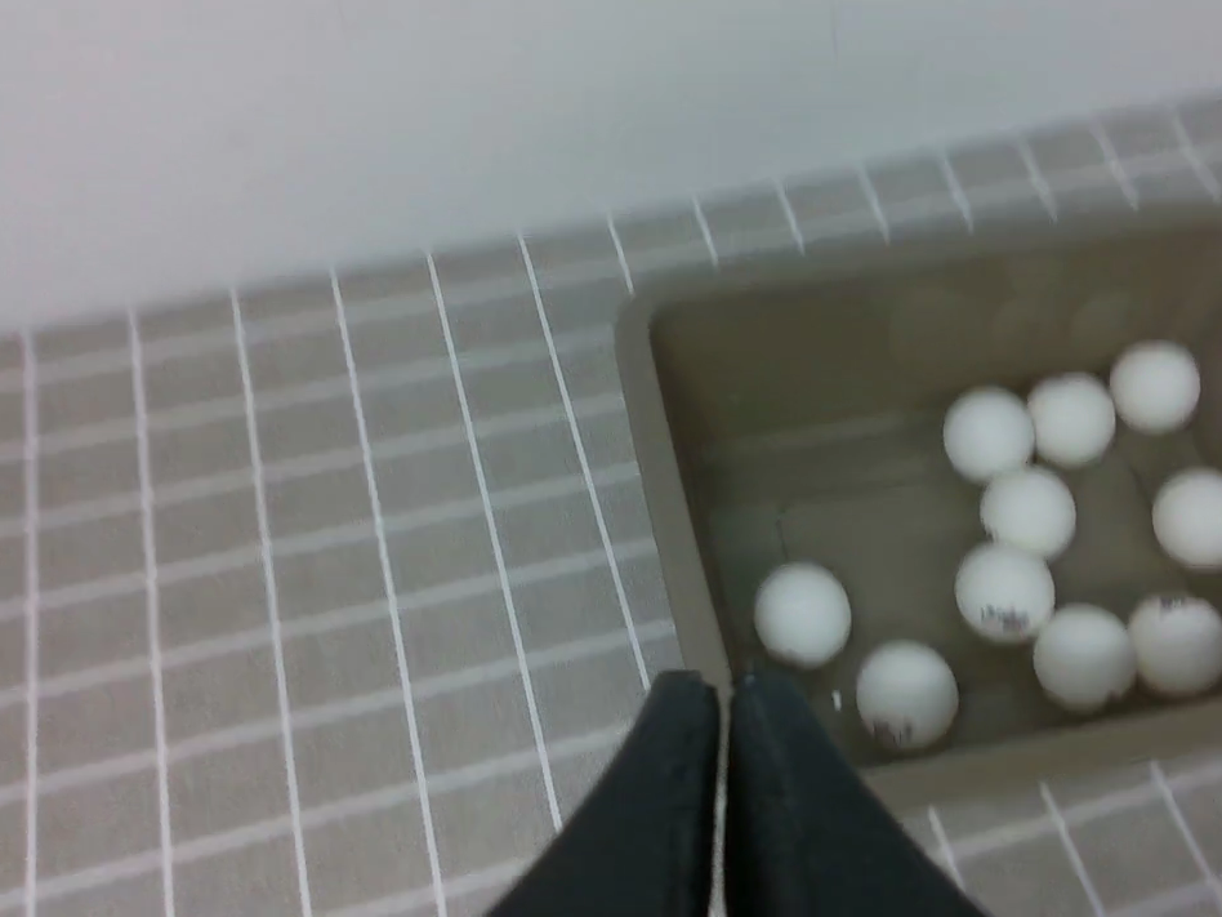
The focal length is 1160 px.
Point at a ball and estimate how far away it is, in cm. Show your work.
Position in the image: (1204, 512)
Edge pixels: (1202, 468), (1202, 570)
Size in pixels = 570 - 468 = 102 px
Physical size ≈ 4.7 cm
Depth = focal length × physical size / size in pixels = 1160 × 4.7 / 102 = 53.5 cm
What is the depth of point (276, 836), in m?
0.449
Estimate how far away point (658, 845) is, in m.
0.083
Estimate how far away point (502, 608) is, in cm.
51.2
